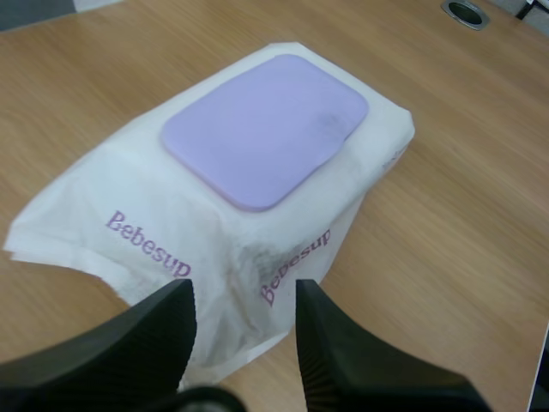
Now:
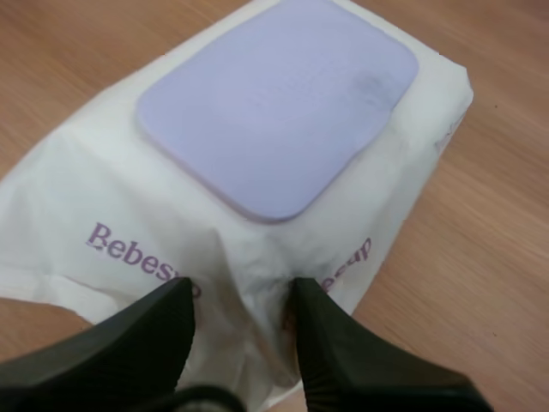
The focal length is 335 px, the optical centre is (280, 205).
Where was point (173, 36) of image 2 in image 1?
[188, 71]
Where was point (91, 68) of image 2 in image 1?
[119, 92]
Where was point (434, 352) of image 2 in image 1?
hidden
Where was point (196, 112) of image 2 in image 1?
[201, 140]
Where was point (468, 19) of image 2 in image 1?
[441, 74]
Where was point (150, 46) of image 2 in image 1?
[168, 78]
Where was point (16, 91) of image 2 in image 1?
[58, 107]
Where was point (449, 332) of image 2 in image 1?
[389, 330]
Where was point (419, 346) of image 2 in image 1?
hidden
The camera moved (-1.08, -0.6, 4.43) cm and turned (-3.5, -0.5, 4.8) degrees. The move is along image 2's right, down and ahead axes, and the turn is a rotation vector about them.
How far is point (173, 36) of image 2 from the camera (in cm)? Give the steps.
Same point in image 1: (188, 71)
Lens distortion: small
Corrected for the turn = (188, 71) rotated by (3.5, 0.5, -4.8) degrees = (177, 55)
Shift in y = 55 - 36 = 19 px
Pixels from centre = 55 - 205 = -150 px
Depth = (focal length × move down - pixels from centre × move ahead) / shift = (335 × (-0.6) - (-150) × 4.43) / 19 = (-201 - (-664.5)) / 19 = 463.5 / 19 = 24.4 cm
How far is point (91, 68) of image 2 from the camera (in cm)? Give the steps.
Same point in image 1: (119, 92)
Lens distortion: small
Corrected for the turn = (119, 92) rotated by (3.5, 0.5, -4.8) degrees = (109, 83)
Shift in x = 109 - 91 = 18 px
Pixels from centre = 109 - 280 = -171 px
Depth = (focal length × move right - pixels from centre × move ahead) / shift = (335 × (-1.08) - (-171) × 4.43) / 18 = (-361.8 - (-757.53)) / 18 = 395.73 / 18 = 22.0 cm
